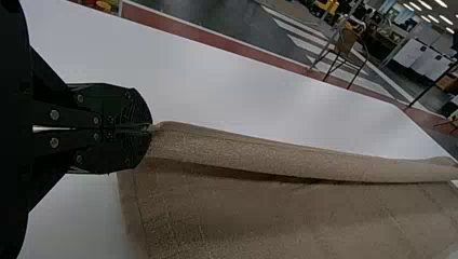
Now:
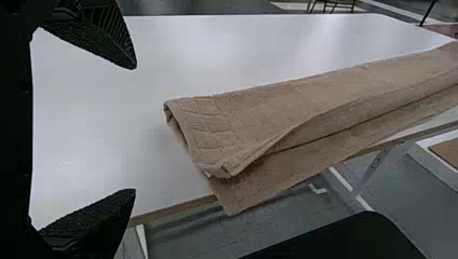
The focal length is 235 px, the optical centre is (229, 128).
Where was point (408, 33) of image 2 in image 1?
[420, 143]
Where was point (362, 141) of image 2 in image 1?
out of view
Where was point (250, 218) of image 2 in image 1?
out of view
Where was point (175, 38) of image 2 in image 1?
[193, 79]
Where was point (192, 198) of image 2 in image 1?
out of view
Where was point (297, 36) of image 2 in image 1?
[321, 116]
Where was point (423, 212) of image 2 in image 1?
out of view
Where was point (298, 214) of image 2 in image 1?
out of view
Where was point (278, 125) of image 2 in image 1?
out of view
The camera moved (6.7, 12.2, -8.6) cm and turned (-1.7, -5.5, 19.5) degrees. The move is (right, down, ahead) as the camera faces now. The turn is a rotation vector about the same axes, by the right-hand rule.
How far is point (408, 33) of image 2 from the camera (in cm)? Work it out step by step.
Match in image 1: (420, 143)
Lens distortion: small
With the camera's turn undone = (420, 143) rotated by (1.7, 5.5, -19.5) degrees = (453, 63)
Parallax in x = 453 − 408 = 45 px
Pixels from centre = 453 − 229 = 224 px
Depth = (focal length × move right − pixels from centre × move ahead) ÷ parallax = (235 × 6.7 − 224 × (-8.6)) ÷ 45 = (1574.5 − (-1926.4)) ÷ 45 = 3500.9 ÷ 45 = 77.8 cm
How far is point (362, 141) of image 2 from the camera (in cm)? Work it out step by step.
Match in image 1: out of view, so can't triangulate
Depth by eye ≈ 31.1 cm
